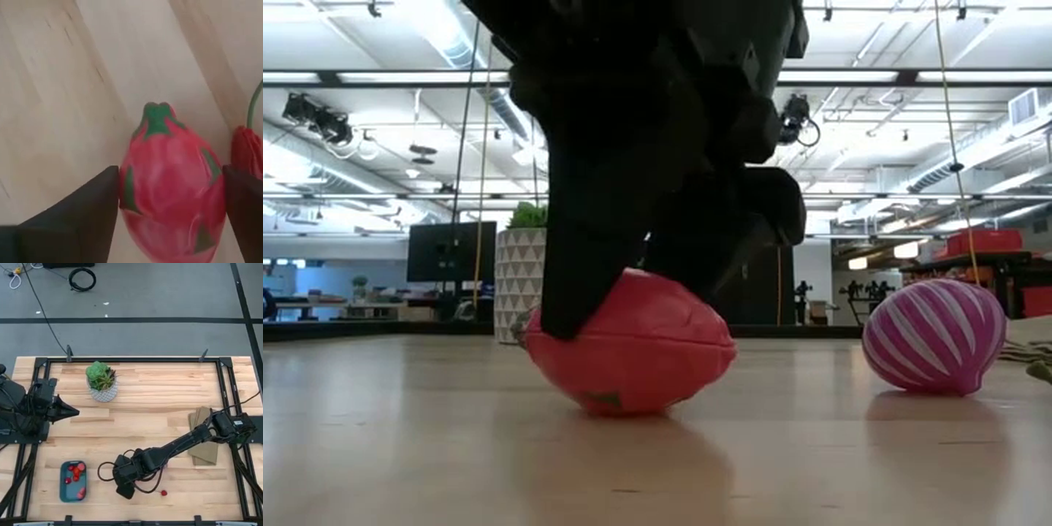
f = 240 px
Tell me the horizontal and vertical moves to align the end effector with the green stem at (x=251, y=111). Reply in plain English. You'd go 0.040 meters right and 0.025 meters up.
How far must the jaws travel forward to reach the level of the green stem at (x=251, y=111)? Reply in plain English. The green stem at (x=251, y=111) is 0.019 meters ahead.
